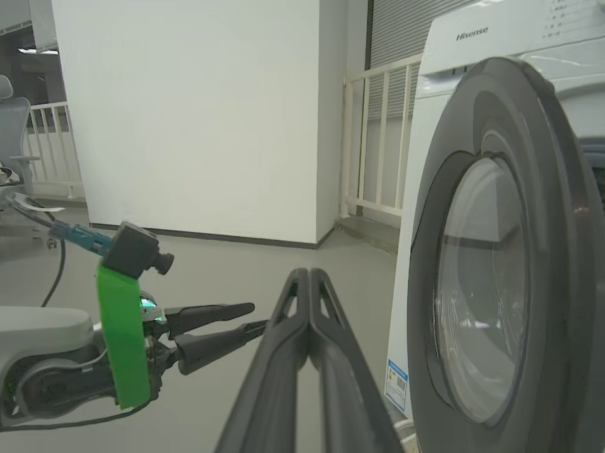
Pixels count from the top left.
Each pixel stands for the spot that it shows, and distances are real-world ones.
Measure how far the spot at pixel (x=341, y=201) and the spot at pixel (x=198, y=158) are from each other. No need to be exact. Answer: 1.0 meters
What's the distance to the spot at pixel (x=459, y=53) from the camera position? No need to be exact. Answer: 0.5 meters
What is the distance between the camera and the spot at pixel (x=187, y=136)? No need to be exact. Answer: 1.8 meters
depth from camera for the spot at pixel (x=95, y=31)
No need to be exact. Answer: 1.7 meters
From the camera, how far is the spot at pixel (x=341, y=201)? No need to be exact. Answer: 2.2 meters
